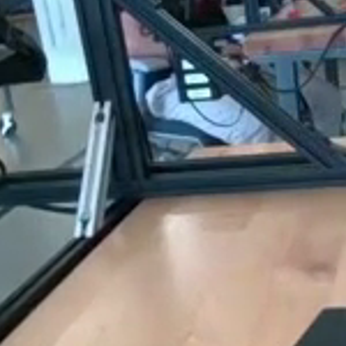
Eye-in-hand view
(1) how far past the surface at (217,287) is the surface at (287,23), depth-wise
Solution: Close to 62.9 inches.
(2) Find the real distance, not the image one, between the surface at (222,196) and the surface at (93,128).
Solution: The distance is about 6.1 inches.
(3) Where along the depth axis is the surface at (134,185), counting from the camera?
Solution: 33.2 inches from the camera.
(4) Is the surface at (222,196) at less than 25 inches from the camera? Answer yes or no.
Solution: no
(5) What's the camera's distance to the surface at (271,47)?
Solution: Approximately 81.5 inches.
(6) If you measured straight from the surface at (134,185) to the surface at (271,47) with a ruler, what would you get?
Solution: About 51.8 inches, straight-line.
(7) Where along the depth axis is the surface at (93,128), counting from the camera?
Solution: 32.1 inches or so.
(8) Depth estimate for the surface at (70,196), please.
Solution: About 34.2 inches from the camera.
